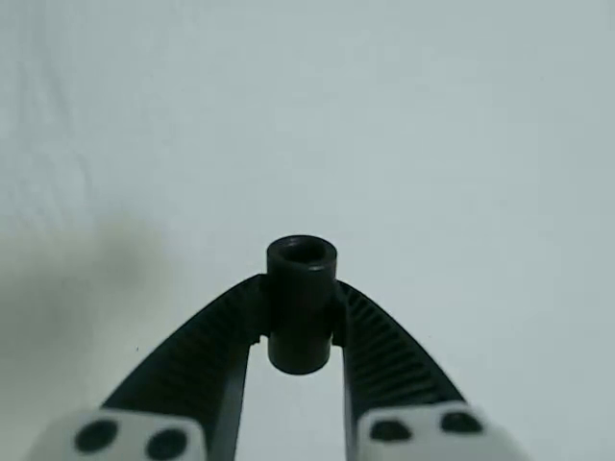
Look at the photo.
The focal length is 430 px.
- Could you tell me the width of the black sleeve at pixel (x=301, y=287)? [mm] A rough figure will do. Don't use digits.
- Twenty-one millimetres.
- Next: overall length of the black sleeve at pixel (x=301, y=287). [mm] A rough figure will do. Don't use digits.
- Forty-three millimetres.
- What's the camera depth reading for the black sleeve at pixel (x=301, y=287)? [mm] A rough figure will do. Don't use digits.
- One hundred nineteen millimetres.
